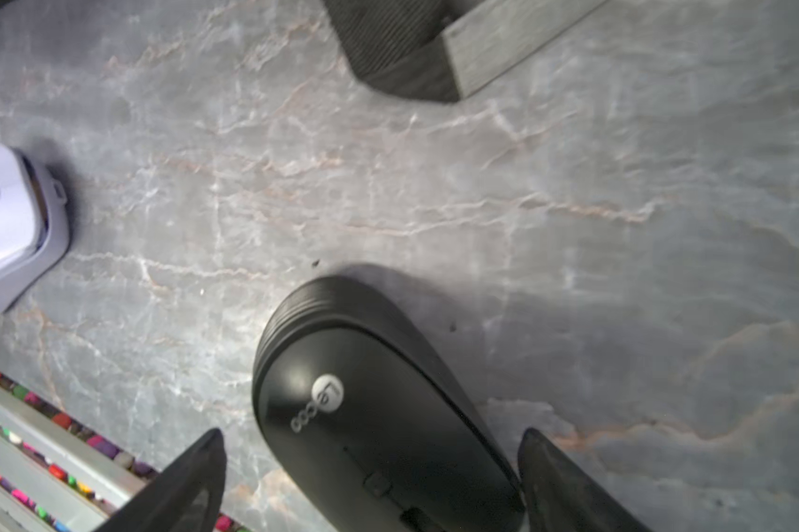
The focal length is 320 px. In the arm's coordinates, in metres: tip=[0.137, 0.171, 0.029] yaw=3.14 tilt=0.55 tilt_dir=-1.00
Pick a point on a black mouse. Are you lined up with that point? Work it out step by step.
Black mouse: pixel (377, 436)
Spot straight below the gripper: (367, 453)
Offset right in the image ≈ 0.004 m
Offset up in the image ≈ 0.009 m
Image right, in the arm's axes = (cos(yaw), sin(yaw)) = (cos(3.14), sin(3.14)) = (-1.000, 0.002)
Image up, in the arm's axes = (-sin(yaw), cos(yaw)) = (-0.002, -1.000)
Move = offset right · image right + offset up · image up = 0.004 · (-1.000, 0.002) + 0.009 · (-0.002, -1.000) = (-0.004, -0.009) m
Target = tip + move = (0.137, 0.171) + (-0.004, -0.009) = (0.133, 0.162) m
Distance to move = √((-0.004)² + (-0.009)²) = 0.010 m
Lined up (within 0.02 m)? 0.010 < 0.02, so yes
